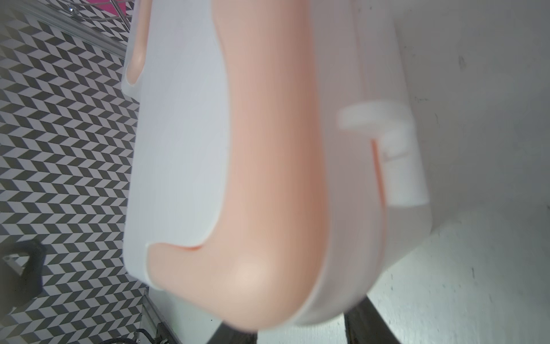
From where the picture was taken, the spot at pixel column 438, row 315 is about 13 centimeters away.
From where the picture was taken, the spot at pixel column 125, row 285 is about 58 centimeters away.
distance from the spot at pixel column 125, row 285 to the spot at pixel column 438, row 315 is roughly 78 centimeters
